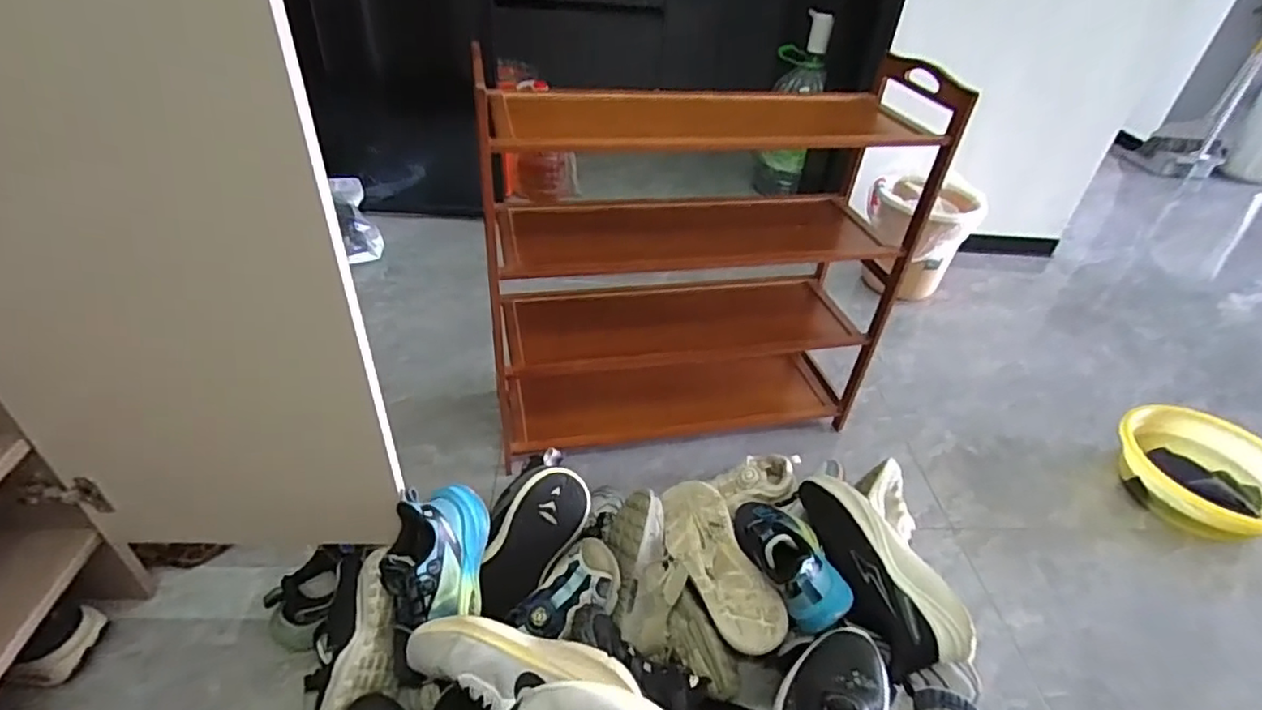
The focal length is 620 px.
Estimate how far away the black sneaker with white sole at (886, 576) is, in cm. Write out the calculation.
Edges: (808, 477), (956, 661)
True span parallel to the image plane: about 32.1 cm
Span in pixels = sqrt((956 - 808)^2 + (661 - 477)^2) = 236 px
Distance = focal length * true span / span in pixels = 620 * 32.1 / 236 = 84.3 cm
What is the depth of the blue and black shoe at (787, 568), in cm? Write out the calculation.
Edges: (752, 501), (834, 627)
True span parallel to the image plane: about 21.4 cm
Span in pixels = sqrt((834 - 752)^2 + (627 - 501)^2) = 150 px
Distance = focal length * true span / span in pixels = 620 * 21.4 / 150 = 88.5 cm
